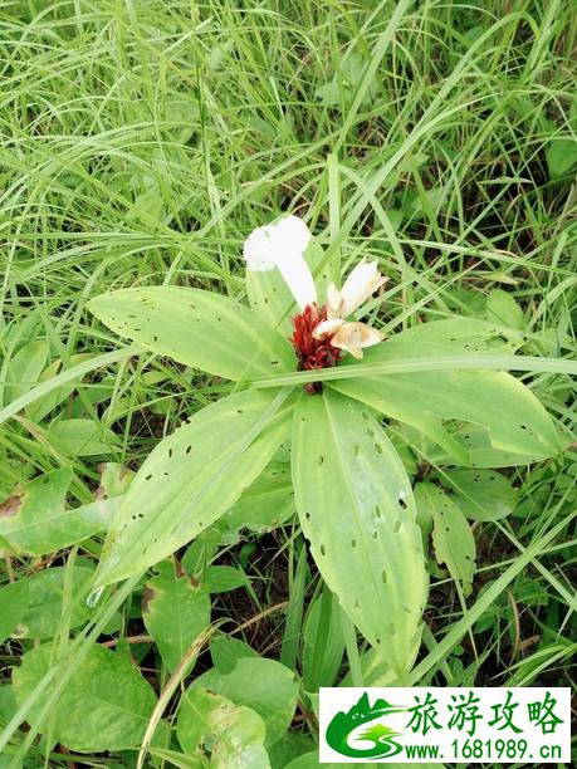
[request] What is the distance between the flowering plant at pixel column 323, row 427 and the red inflorescence cone at pixel column 311, row 344, measured point to point (cm)? Leave out the unit.
[reply] 6.5
[request] What's the camera's distance to the flowering plant at pixel column 323, row 427 (cm)? Leave out the unit.
[reply] 77.5
[request] The red inflorescence cone at pixel column 311, row 344 — depth (cm)? Leave out the unit.
[reply] 81.0
[request] How far does the white flower at pixel column 347, row 307 lie from the point of view of this shot (cm)? Leave out the unit.
[reply] 80.9
[request] Checking: how far is the white flower petal at pixel column 283, row 255 from my camera right now (cm)? Leave out the unit.
[reply] 81.6
[request] From where this photo was taken, how far away is the broad green leaf at pixel column 361, row 519 (cm)? Leave out the unit.
[reply] 74.0
